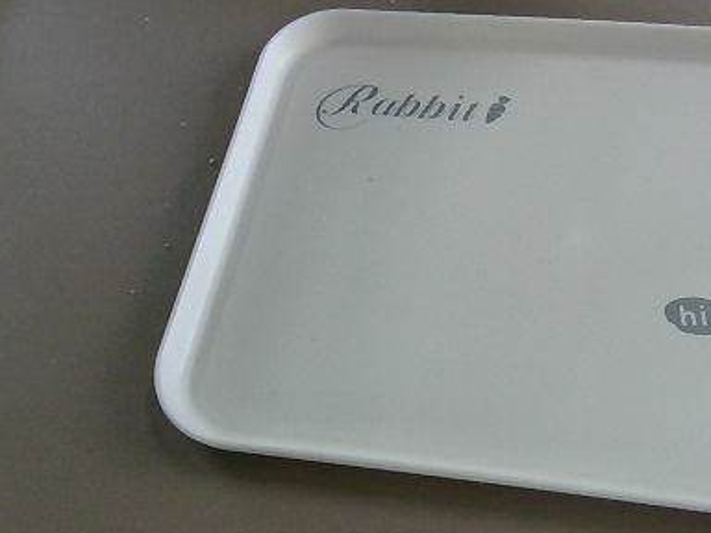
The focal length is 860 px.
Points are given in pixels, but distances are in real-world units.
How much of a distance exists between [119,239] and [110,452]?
9.8 cm

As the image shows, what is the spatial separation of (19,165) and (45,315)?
8.6cm

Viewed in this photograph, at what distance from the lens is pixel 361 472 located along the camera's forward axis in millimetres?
308

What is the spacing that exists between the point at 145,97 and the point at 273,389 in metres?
0.17

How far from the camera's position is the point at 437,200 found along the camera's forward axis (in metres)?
0.37

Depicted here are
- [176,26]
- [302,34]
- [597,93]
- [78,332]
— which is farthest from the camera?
[176,26]

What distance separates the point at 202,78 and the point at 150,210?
3.06 inches

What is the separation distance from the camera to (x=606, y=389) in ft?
1.01

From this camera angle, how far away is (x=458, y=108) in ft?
1.29

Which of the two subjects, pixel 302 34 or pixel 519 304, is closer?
pixel 519 304

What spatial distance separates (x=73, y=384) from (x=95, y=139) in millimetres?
126

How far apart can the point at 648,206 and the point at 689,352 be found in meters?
0.07

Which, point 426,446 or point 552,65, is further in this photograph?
point 552,65

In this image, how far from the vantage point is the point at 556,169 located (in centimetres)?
36.6

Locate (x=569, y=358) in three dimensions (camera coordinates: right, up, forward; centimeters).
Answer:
(8.1, -3.5, 31.8)

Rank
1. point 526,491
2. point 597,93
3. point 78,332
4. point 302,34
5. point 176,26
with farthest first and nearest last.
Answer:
1. point 176,26
2. point 302,34
3. point 597,93
4. point 78,332
5. point 526,491

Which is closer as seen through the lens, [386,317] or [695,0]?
[386,317]

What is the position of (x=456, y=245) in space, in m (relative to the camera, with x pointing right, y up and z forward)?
(0.042, 0.009, 0.353)

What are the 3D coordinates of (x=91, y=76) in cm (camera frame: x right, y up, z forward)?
(-12.8, 9.2, 43.8)

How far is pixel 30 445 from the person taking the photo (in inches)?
13.21

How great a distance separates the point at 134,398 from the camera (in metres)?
0.34

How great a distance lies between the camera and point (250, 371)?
1.106ft

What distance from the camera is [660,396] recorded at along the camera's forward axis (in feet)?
1.00
